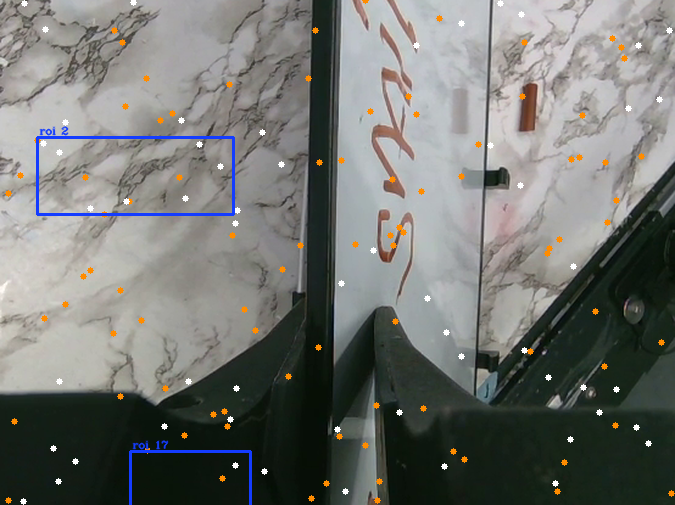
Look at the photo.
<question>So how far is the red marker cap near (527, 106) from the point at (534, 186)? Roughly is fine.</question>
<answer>7 cm.</answer>
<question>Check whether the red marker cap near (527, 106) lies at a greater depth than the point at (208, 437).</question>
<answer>Yes.</answer>
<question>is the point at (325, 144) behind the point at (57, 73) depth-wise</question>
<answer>No.</answer>
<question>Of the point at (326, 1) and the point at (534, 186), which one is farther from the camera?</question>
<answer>The point at (534, 186).</answer>
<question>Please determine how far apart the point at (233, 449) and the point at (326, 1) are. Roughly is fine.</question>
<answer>10 cm.</answer>
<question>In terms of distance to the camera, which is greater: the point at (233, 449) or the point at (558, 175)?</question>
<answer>The point at (558, 175).</answer>
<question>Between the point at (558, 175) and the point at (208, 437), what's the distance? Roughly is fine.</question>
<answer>45 cm.</answer>
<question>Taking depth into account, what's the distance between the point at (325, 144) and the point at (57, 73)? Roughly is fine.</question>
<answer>25 cm.</answer>
